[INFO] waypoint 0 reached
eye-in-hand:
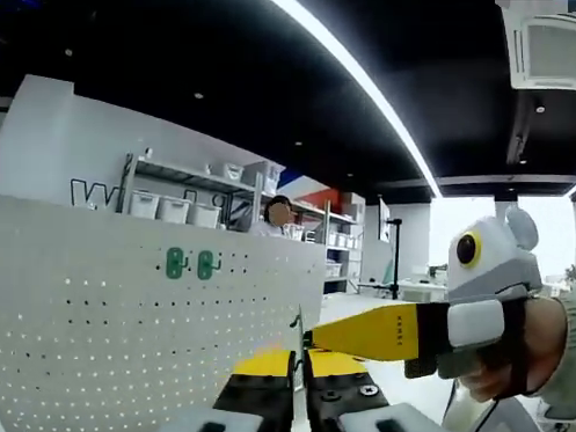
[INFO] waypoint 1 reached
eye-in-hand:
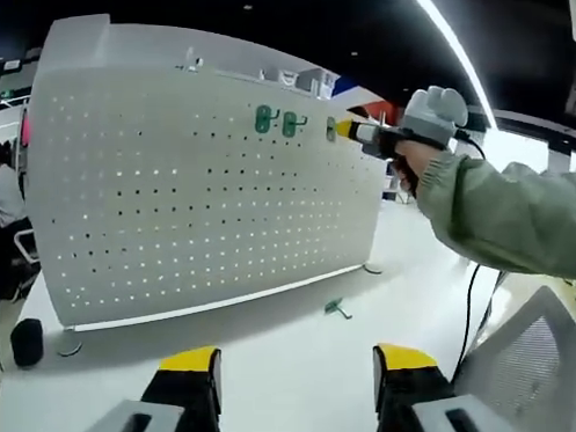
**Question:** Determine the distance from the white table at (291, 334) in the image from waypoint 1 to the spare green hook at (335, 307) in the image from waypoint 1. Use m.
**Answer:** 0.11 m or so.

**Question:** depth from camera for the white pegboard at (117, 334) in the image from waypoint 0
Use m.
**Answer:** I'd estimate 0.24 m.

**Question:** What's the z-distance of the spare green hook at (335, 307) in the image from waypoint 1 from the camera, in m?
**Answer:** About 0.43 m.

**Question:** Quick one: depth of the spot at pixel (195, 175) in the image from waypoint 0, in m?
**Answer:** Somewhere near 2.42 m.

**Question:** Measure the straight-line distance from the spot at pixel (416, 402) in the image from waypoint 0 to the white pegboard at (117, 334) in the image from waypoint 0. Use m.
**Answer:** The distance is about 0.62 m.

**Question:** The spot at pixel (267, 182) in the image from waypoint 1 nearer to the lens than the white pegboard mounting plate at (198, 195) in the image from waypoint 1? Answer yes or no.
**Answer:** no

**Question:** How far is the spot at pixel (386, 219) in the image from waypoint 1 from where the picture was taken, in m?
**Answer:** 1.28 m.

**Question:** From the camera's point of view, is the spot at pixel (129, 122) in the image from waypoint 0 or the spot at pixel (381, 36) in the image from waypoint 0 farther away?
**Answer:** The spot at pixel (129, 122) in the image from waypoint 0 sits farther back.

